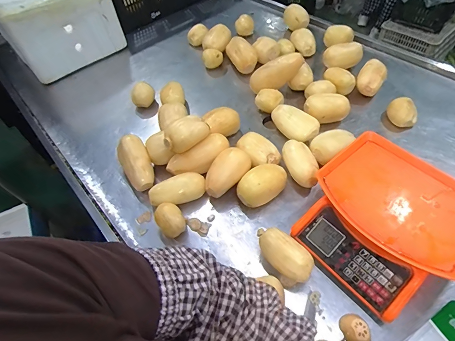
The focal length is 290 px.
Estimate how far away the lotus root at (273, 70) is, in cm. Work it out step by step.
Endpoints: (251, 89), (303, 57)
Actual span: about 18.8 cm
Span in the image = sqrt((303 - 251)^2 + (89 - 57)^2) = 61 px
Distance from the camera = focal length * actual span / span in the image = 290 * 18.8 / 61 = 89.4 cm
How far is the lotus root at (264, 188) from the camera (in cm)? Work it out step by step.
Endpoints: (240, 200), (283, 167)
Actual span: about 12.9 cm
Span in the image = sqrt((283 - 240)^2 + (200 - 167)^2) = 54 px
Distance from the camera = focal length * actual span / span in the image = 290 * 12.9 / 54 = 69.3 cm
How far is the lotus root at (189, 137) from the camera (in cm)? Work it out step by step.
Endpoints: (168, 147), (204, 121)
Actual span: about 10.9 cm
Span in the image = sqrt((204 - 168)^2 + (147 - 121)^2) = 44 px
Distance from the camera = focal length * actual span / span in the image = 290 * 10.9 / 44 = 71.8 cm
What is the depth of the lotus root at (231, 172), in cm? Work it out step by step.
Endpoints: (245, 152), (206, 192)
Actual span: about 13.7 cm
Span in the image = sqrt((245 - 206)^2 + (192 - 152)^2) = 56 px
Distance from the camera = focal length * actual span / span in the image = 290 * 13.7 / 56 = 70.9 cm
